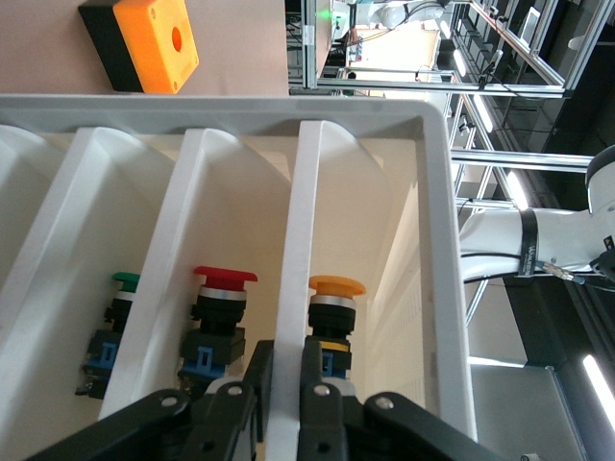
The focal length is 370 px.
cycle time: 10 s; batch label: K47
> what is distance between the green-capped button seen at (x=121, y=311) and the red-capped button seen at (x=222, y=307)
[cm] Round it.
about 8 centimeters
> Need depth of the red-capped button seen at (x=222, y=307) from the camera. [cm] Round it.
about 22 centimeters
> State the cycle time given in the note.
The cycle time is 10 s.
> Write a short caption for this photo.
Gripper reaching into a divided button bin
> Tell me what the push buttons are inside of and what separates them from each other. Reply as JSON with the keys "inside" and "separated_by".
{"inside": "white bin", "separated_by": "white dividers"}
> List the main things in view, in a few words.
Divided bin, push buttons, black gripper, orange-and-black box, robot arm, metal frame
